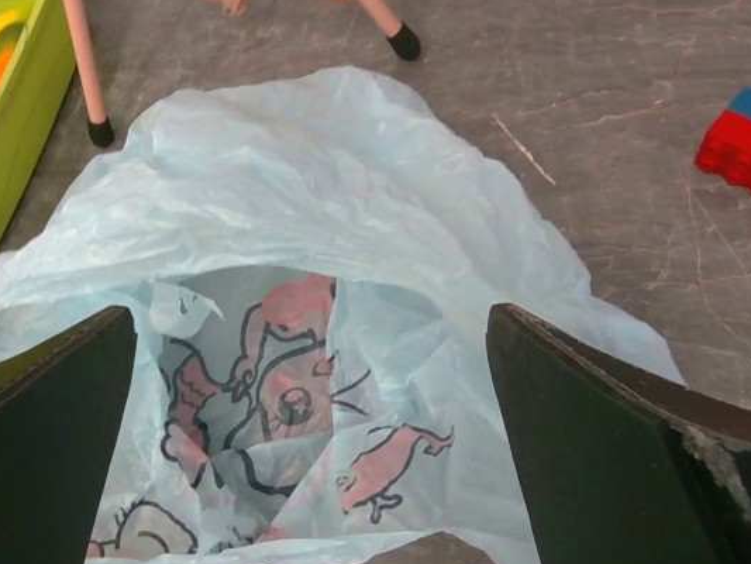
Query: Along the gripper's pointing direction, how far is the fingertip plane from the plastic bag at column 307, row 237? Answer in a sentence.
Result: Ignoring sideways offset, the plastic bag is ahead of the fingertips along the gripper's pointing direction by 2.7 inches.
